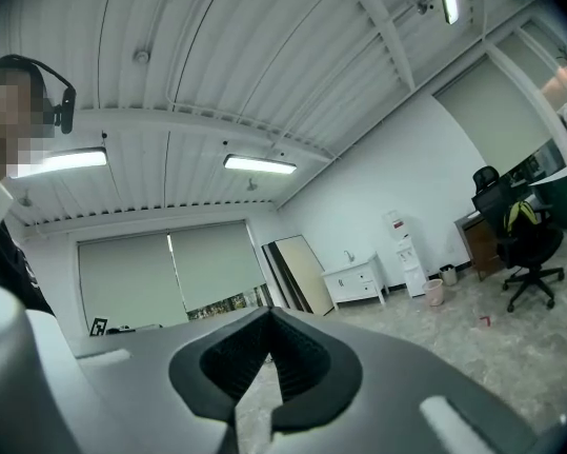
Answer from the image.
I want to know how far point (352, 92) is from the camera.
1. 1.80 m 2. 0.89 m
Answer:
1
Which sits in front relative to the camera, point (294, 291) or the white cabinet at pixel (358, 280)?
1. point (294, 291) 2. the white cabinet at pixel (358, 280)
Answer:
2
depth from camera for point (274, 146)
1. 1.19 m 2. 3.59 m 3. 0.69 m 4. 2.07 m
Answer:
4
distance from camera to point (132, 238)?
1. 14.83 m 2. 2.24 m 3. 4.20 m 4. 7.90 m
Answer:
2
Estimate how far from the lens point (312, 258) is.
1. 8.28 m 2. 3.77 m 3. 1.71 m
Answer:
2
I'd like the distance from the camera to point (220, 182).
1. 12.19 m 2. 5.74 m 3. 2.70 m
Answer:
3
What depth does the camera see point (182, 309) at?
1. 4.71 m 2. 2.34 m
Answer:
2
